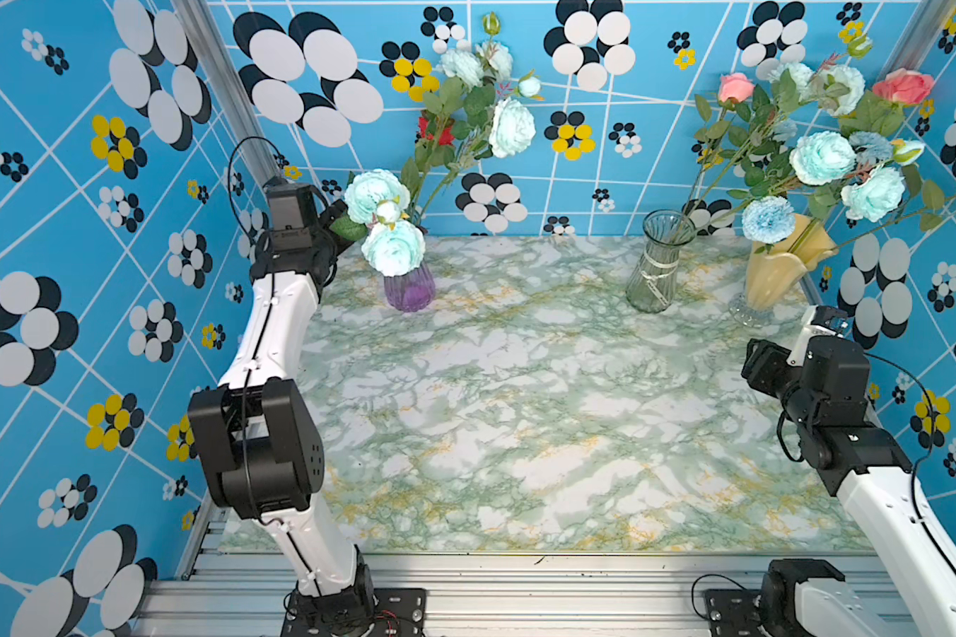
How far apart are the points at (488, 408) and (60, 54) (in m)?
0.784
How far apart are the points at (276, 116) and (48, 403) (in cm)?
62.1
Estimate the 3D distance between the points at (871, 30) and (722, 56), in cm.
24.2
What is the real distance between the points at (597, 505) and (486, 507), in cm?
18.3
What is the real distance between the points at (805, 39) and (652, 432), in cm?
73.7
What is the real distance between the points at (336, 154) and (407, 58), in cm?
26.5
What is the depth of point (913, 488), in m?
0.514
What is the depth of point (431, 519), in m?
0.843
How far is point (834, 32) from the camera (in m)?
0.888
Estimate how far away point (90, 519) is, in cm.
67.1
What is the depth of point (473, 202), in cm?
118.6
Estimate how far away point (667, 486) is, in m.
0.880
